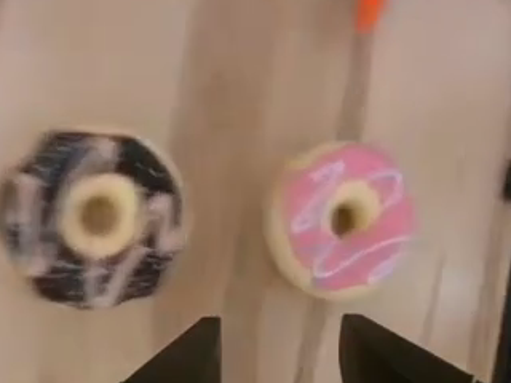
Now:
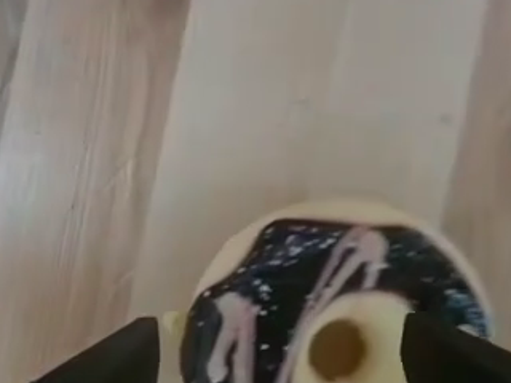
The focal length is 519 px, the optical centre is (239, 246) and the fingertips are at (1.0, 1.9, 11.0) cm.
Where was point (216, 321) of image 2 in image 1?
[14, 188]
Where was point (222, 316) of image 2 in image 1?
[18, 186]
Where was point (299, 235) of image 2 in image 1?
[65, 140]
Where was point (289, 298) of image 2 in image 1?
[60, 176]
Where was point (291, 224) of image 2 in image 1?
[61, 134]
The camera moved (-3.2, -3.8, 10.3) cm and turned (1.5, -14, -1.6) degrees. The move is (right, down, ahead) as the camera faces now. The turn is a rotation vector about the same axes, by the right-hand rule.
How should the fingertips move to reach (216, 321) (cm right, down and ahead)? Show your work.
Same point in image 1: (14, 188)
Lens distortion: small
Corrected for the turn = (14, 188) rotated by (-1.5, 14, 1.6) degrees = (154, 201)
Shift in y = 201 − 321 = -120 px
Pixels from centre = 201 − 246 = -45 px
Depth = (focal length × move down − pixels from centre × move ahead) / shift = (519 × (-3.8) − (-45) × 10.3) / (-120) = (-1972.2 − (-463.5)) / (-120) = -1508.7 / (-120) = 12.6 cm
Right of the camera = (x − centre x) × depth / focal length = (216 − 239) × 12.6 / 519 = -0.6 cm
Down from the camera = (y − centre y) × depth / focal length = (321 − 246) × 12.6 / 519 = 1.8 cm
From the fingertips = (right, down, depth) − fingertips = (-0.6, 1.8, 12.6) − (1.0, 1.9, 11.0) = (-1.6, -0.1, 1.6) cm
Between the fingers? no
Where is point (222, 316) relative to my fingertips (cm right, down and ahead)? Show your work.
Same point in image 1: (18, 186)
Lens distortion: small
Corrected for the turn = (18, 186) rotated by (-1.5, 14, 1.6) degrees = (158, 199)
Shift in y = 199 − 316 = -117 px
Pixels from centre = 199 − 246 = -47 px
Depth = (focal length × move down − pixels from centre × move ahead) / shift = (519 × (-3.8) − (-47) × 10.3) / (-117) = (-1972.2 − (-484.1)) / (-117) = -1488.1 / (-117) = 12.7 cm
Right of the camera = (x − centre x) × depth / focal length = (222 − 239) × 12.7 / 519 = -0.4 cm
Down from the camera = (y − centre y) × depth / focal length = (316 − 246) × 12.7 / 519 = 1.7 cm
From the fingertips = (right, down, depth) − fingertips = (-0.4, 1.7, 12.7) − (1.0, 1.9, 11.0) = (-1.4, -0.2, 1.7) cm
Between the fingers? no
